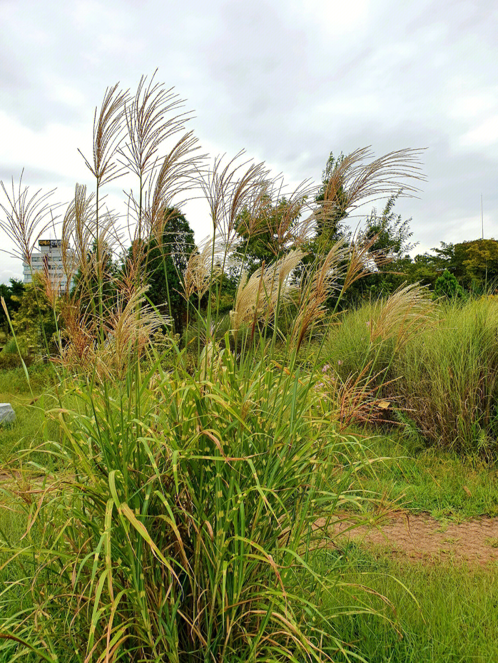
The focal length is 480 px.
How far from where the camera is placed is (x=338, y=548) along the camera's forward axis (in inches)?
103

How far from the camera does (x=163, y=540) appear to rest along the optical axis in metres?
1.69

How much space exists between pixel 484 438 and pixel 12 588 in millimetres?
4144

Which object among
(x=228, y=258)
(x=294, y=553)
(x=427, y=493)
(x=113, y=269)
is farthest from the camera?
(x=427, y=493)

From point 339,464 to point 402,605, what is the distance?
717 mm

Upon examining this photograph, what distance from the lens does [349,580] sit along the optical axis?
8.10 feet

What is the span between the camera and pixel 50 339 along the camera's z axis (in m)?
10.6

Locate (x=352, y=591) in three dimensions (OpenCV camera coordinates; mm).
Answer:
(498, 1254, 2289)

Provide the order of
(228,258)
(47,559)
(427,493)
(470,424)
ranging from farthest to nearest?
(470,424)
(427,493)
(228,258)
(47,559)

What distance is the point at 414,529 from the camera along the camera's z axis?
3549mm

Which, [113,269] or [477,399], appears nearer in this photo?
[113,269]

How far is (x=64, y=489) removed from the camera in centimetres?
173

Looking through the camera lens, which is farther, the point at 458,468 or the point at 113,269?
the point at 458,468

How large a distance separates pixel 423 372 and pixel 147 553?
4.27 meters

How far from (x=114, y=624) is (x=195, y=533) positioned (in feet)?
1.29

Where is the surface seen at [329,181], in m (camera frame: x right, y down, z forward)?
(0.35, -0.66, 2.08)

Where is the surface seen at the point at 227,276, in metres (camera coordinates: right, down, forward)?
(-0.14, -0.35, 3.04)

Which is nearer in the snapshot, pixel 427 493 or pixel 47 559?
pixel 47 559

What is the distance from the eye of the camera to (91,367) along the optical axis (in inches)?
78.1

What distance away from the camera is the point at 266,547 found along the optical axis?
5.64 feet

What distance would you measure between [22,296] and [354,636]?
14.3 m

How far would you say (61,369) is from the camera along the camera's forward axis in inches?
150

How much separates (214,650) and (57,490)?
0.81m
